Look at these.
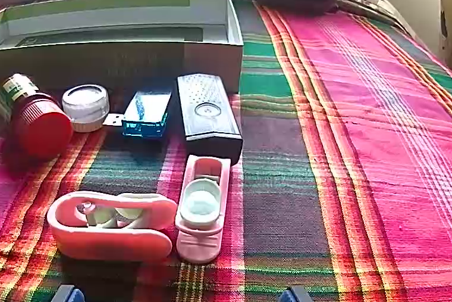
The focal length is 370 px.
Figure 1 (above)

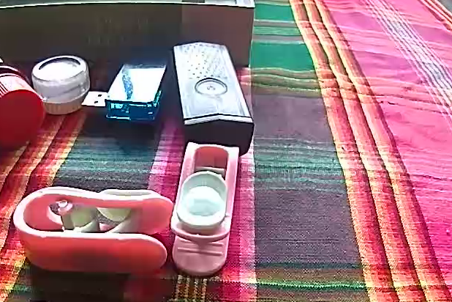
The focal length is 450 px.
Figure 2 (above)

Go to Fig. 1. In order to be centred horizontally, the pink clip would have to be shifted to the right.
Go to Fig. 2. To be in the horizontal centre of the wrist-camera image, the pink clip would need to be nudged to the right.
